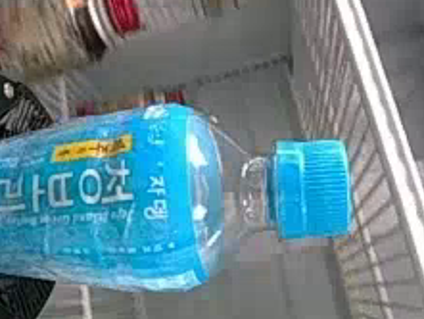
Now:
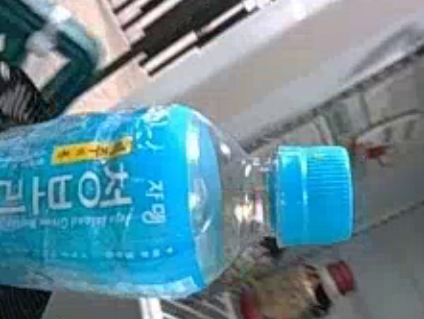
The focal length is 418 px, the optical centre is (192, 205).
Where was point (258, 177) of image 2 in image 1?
moved
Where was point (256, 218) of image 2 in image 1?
moved
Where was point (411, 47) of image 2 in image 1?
out of view
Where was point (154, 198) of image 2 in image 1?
moved
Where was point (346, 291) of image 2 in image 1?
hidden
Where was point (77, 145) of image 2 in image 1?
moved
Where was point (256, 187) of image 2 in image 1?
moved
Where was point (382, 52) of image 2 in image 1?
out of view
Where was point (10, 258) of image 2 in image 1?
moved
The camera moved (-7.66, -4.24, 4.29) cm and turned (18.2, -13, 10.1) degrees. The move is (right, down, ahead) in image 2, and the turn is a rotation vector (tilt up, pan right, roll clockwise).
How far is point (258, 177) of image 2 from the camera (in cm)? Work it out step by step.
In image 1: it moved, so can't triangulate
Depth ≈ 13.6 cm
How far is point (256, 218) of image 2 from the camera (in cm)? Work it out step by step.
In image 1: it moved, so can't triangulate
Depth ≈ 13.7 cm
